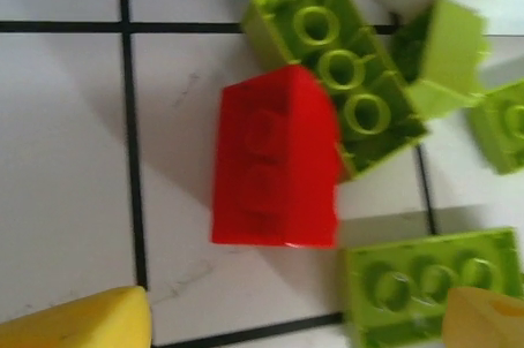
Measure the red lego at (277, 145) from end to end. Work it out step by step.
True size ≈ 4.7 cm
Edge pixels: (274, 244), (281, 68)
Size in pixels = √((281 - 274)² + (244 - 68)²) = 176 px
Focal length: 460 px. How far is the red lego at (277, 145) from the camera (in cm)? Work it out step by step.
Depth = focal length × true size / size in pixels = 460 × 4.7 / 176 = 12.3 cm
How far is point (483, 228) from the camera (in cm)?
16.9
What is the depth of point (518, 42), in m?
0.192
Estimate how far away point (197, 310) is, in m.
0.136
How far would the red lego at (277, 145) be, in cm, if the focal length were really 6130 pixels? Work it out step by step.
Depth = focal length × true size / size in pixels = 6130 × 4.7 / 176 = 163.7 cm
